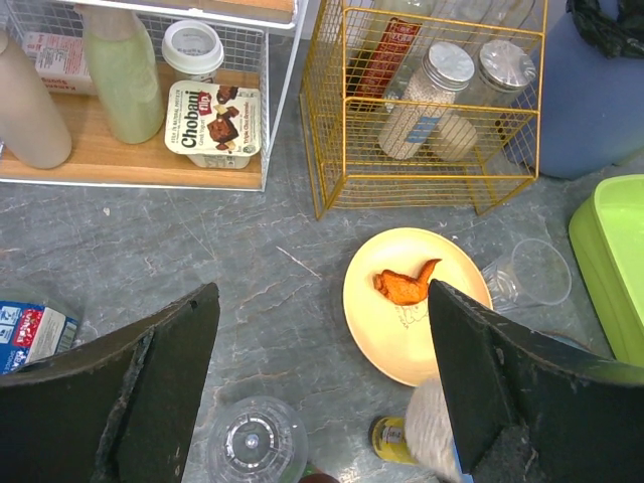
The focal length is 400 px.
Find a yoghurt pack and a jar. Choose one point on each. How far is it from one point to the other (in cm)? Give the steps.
Yoghurt pack: at (213, 125), depth ≈ 47.1 cm
Jar: at (446, 70), depth ≈ 41.9 cm
Difference in the image plane ≈ 26.7 cm
Depth difference = 47.1 − 41.9 = 5.2 cm
Distance = √(difference in the image plane² + depth difference²) = √(26.7² + 5.2²) = 27.2 cm
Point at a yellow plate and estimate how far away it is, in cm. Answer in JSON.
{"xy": [392, 334], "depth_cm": 48.0}
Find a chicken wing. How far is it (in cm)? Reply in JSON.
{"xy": [406, 291], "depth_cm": 48.4}
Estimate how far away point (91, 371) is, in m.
0.071
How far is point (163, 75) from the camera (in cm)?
50.4
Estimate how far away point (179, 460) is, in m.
0.109
